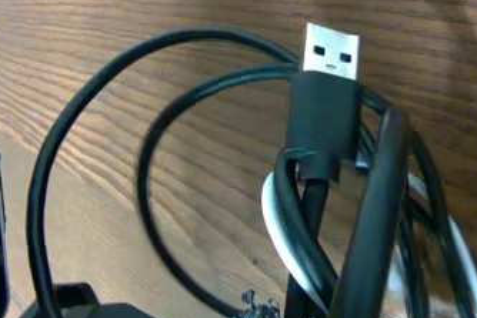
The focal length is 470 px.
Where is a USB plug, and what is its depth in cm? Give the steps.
Position in the image: (330, 52)
Endpoints: (290, 100), (360, 106)
Apparent size = sqrt((360 - 290)^2 + (106 - 100)^2) = 70 px
Physical size: about 1.7 cm
Depth = focal length * physical size / apparent size = 470 * 1.7 / 70 = 11.4 cm
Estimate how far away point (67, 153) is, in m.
0.362
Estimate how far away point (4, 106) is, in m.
0.448
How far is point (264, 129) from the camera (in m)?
0.210
